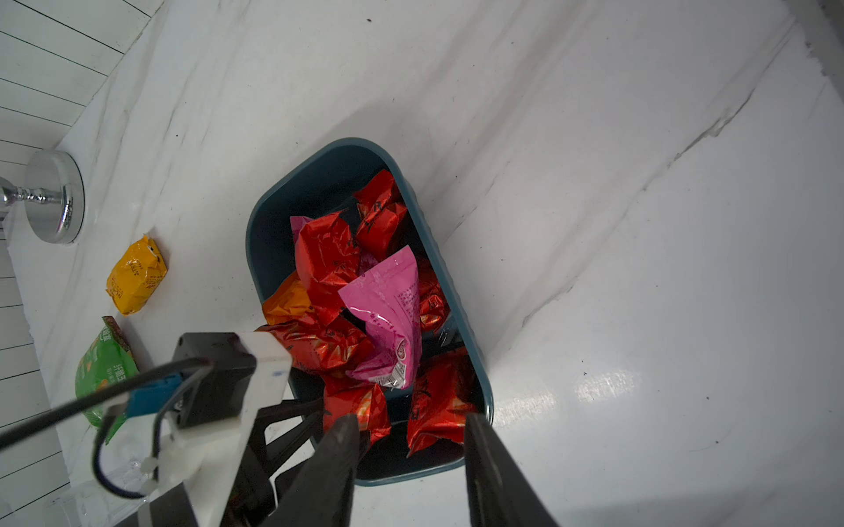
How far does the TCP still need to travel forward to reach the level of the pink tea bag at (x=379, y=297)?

Approx. 10.0 cm

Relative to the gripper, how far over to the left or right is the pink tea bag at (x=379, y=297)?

2.3 cm left

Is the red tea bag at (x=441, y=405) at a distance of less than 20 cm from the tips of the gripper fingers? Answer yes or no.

Yes

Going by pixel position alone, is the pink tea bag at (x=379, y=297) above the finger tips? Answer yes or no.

Yes

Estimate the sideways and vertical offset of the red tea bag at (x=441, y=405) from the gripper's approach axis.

1.8 cm right, 8.5 cm down

